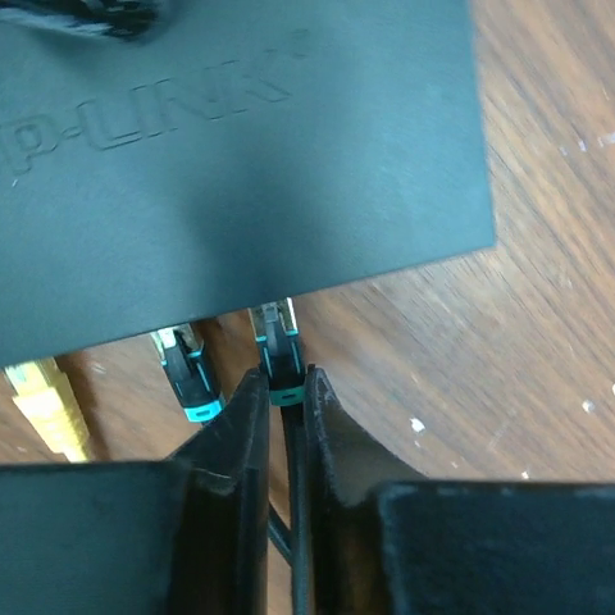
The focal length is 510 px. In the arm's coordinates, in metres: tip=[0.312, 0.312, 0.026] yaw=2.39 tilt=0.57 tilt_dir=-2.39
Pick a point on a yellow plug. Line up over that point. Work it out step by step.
Yellow plug: at (45, 400)
Where the gripper would land: (286, 376)
Error right in the image ≈ -0.070 m
Error up in the image ≈ -0.006 m
Image right, in the arm's axes = (cos(yaw), sin(yaw)) = (cos(2.39), sin(2.39)) = (-0.731, 0.683)
Image up, in the arm's axes = (-sin(yaw), cos(yaw)) = (-0.683, -0.731)
Move = error right × image right + error up × image up = -0.070 × (-0.731, 0.683) + (-0.006) × (-0.683, -0.731) = (0.055, -0.043) m
New position = tip + move = (0.312, 0.312) + (0.055, -0.043) = (0.367, 0.269) m
Distance to move = √(0.055² + (-0.043)²) = 0.070 m
Lined up before the move (within 0.02 m)? 0.070 ≥ 0.02, so no
